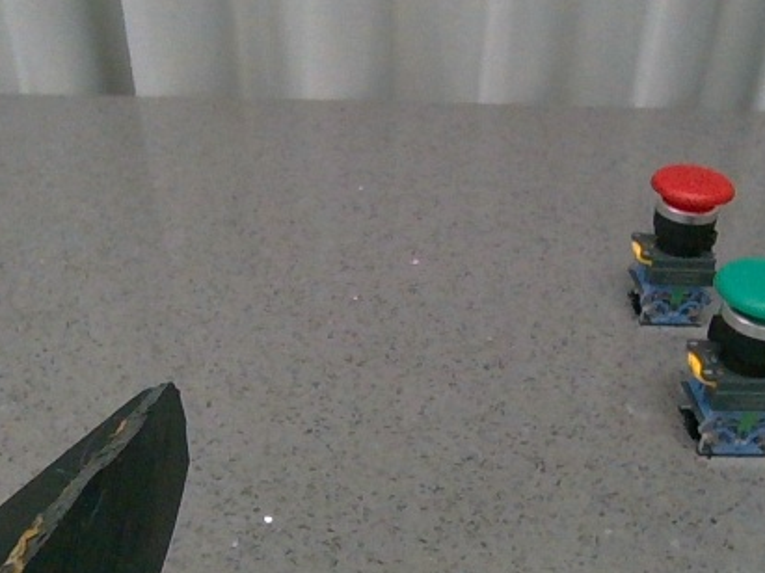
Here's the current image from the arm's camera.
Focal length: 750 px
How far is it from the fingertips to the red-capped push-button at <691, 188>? roughly 11.0 inches
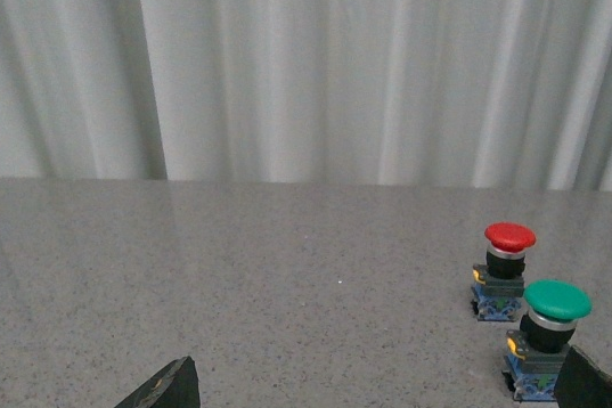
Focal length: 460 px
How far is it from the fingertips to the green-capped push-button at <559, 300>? roughly 8.3 inches
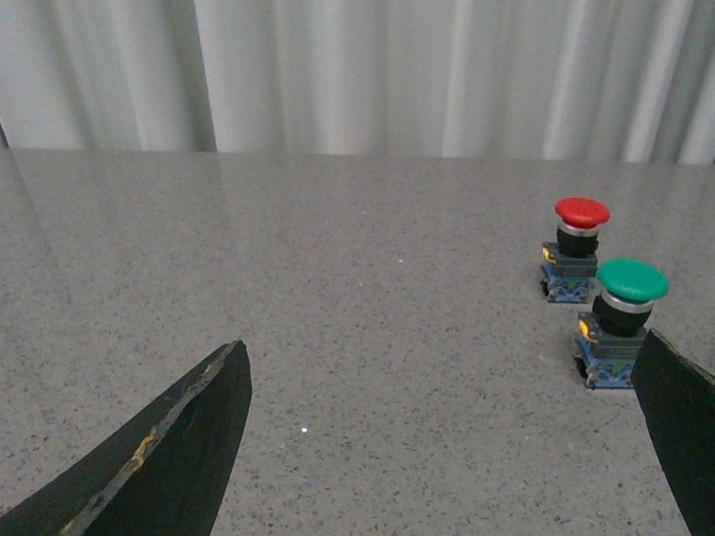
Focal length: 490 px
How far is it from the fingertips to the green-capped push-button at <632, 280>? roughly 8.3 inches
